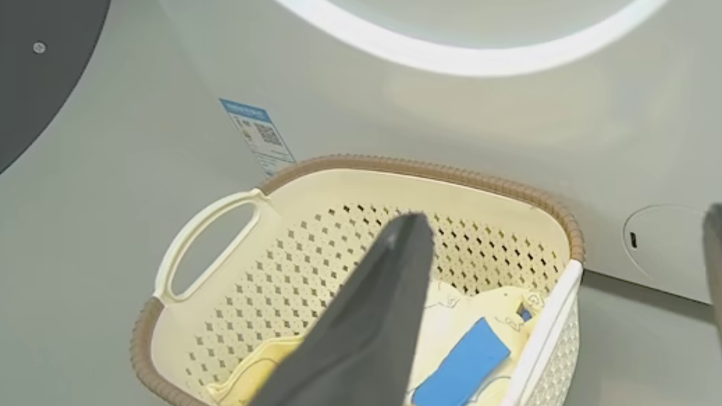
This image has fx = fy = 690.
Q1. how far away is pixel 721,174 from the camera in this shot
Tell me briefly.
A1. Depth: 0.386 m.

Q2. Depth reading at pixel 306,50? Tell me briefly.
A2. About 0.563 m.

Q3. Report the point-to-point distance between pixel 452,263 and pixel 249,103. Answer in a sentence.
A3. I get 0.242 m.

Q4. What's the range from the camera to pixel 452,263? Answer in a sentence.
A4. It's 0.591 m away.

